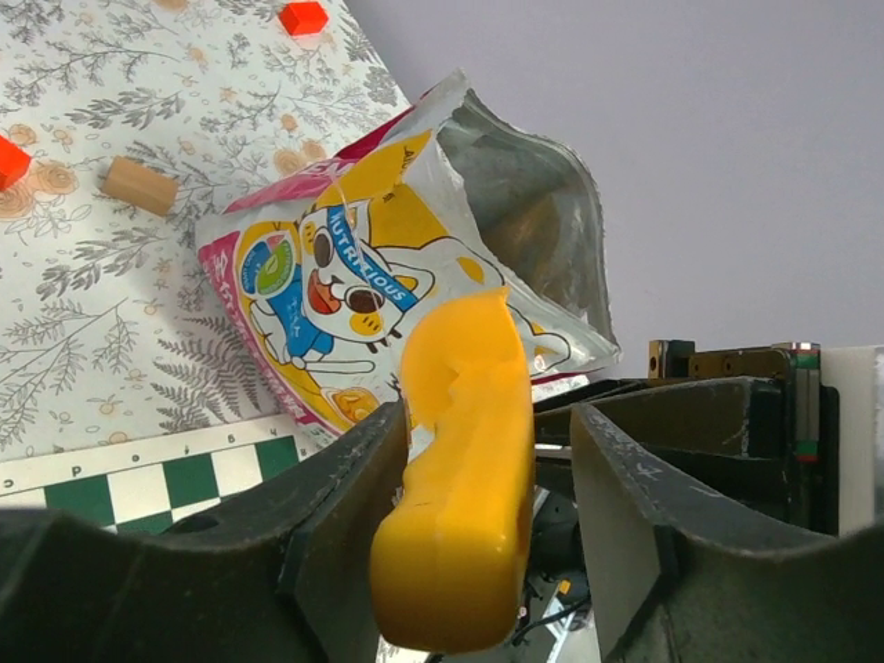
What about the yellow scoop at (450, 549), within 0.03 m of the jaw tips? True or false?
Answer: false
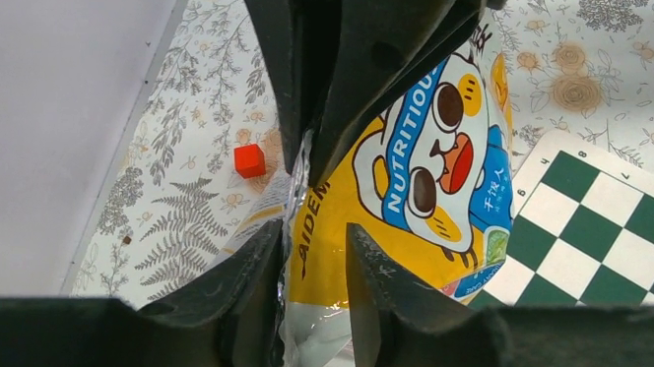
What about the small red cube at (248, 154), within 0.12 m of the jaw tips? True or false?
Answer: false
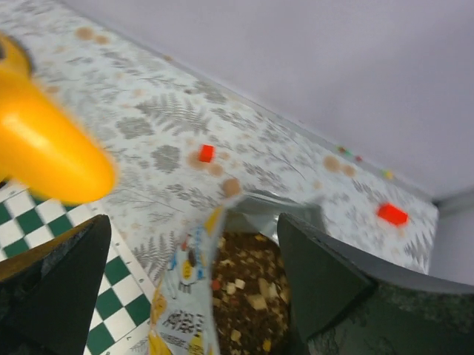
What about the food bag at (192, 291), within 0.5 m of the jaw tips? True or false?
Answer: true
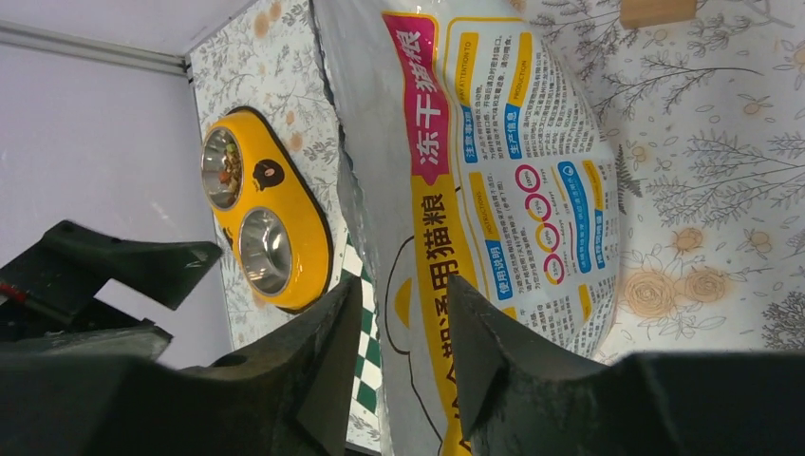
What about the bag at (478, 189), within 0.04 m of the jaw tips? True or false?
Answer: false
